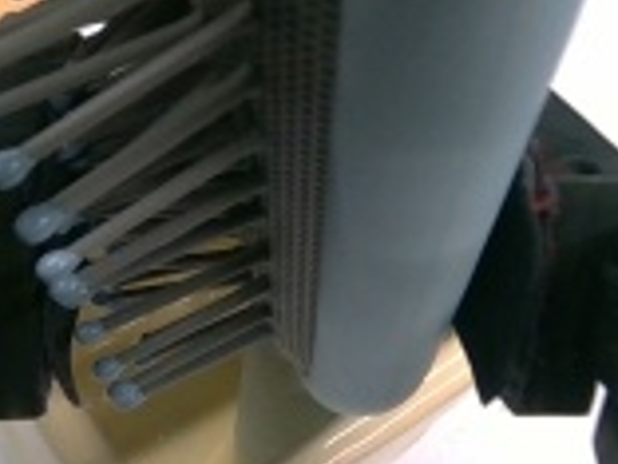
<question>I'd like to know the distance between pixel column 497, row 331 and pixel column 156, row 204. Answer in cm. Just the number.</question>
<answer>4.0</answer>
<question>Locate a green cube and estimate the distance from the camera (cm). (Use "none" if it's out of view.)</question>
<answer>none</answer>
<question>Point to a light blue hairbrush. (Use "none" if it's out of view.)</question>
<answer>column 437, row 1</answer>
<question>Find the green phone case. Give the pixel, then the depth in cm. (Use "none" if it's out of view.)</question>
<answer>none</answer>
